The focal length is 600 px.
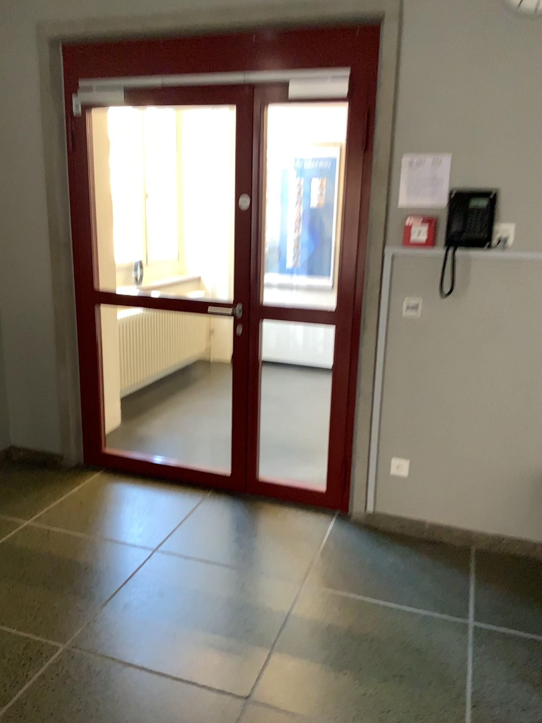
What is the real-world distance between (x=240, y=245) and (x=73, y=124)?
115 cm

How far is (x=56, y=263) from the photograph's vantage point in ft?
11.1

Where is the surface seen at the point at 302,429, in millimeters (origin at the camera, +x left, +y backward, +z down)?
(-227, -4234, 534)

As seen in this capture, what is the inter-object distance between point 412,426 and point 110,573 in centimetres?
156

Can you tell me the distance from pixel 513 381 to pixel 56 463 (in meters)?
2.70

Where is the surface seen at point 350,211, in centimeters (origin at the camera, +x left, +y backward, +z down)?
(-38, -286, -67)

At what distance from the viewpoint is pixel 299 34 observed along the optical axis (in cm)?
276

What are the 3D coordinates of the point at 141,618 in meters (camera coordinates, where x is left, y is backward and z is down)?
(0.50, -2.35, 1.04)

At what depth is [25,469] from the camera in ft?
12.2

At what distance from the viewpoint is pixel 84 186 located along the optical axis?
133 inches

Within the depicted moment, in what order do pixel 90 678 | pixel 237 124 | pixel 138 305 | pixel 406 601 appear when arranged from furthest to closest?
pixel 138 305 → pixel 237 124 → pixel 406 601 → pixel 90 678

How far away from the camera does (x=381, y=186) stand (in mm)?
2762

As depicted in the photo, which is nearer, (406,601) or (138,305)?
(406,601)

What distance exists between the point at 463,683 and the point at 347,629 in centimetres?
45

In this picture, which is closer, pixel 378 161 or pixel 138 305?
pixel 378 161

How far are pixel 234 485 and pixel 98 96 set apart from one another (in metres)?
2.21

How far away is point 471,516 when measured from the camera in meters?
2.95

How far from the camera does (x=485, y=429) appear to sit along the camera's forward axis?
284 cm

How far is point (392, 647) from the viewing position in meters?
2.23

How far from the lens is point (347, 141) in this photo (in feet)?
9.22

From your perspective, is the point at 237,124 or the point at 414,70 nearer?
the point at 414,70

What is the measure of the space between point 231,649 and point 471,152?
223cm

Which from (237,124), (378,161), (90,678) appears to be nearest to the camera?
(90,678)
